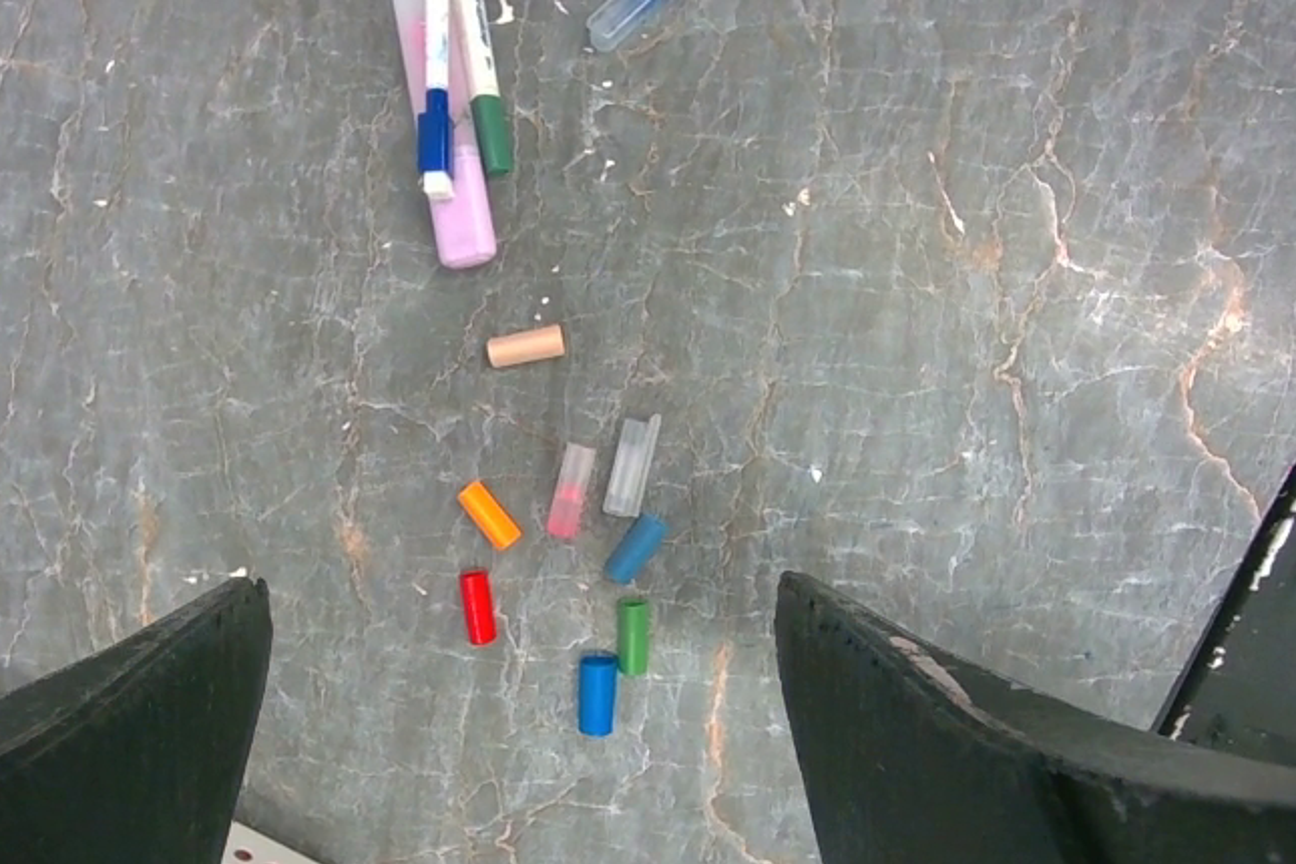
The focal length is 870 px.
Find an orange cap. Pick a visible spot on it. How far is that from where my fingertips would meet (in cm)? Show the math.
Where the fingertips would meet: pixel (518, 593), depth ≈ 14.9 cm
Orange cap: pixel (477, 501), depth ≈ 36.7 cm
Ahead = object depth - fingertip depth = 36.7 - 14.9 = 21.8 cm
Right of the fingertips ≈ -2.0 cm
Down from the fingertips ≈ -1.2 cm
Straight-line distance = sqrt(ahead^2 + right^2 + down^2) = sqrt(21.8^2 + (-2.0)^2 + (-1.2)^2) = 21.9 cm
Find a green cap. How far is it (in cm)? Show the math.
Position in the image: (489, 105)
Opposite edges: (484, 95), (501, 175)
Apparent size = sqrt((501 - 484)^2 + (175 - 95)^2) = 82 px
True size ≈ 3.2 cm
Depth = focal length * true size / apparent size = 870 * 3.2 / 82 = 34.0 cm
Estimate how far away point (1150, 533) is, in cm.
33.5
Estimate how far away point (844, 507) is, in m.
0.352
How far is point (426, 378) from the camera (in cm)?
37.4
